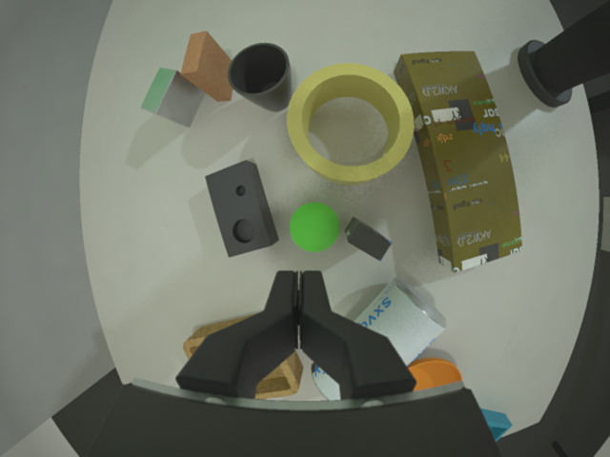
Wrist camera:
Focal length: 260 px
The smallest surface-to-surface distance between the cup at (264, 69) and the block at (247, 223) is 4.9 centimeters.
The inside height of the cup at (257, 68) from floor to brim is 5.7 centimeters.
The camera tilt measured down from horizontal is 80 degrees.
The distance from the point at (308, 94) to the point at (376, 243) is 12.3 centimeters.
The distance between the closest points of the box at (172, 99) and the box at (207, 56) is 1.6 centimeters.
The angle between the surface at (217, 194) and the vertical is 90 degrees.
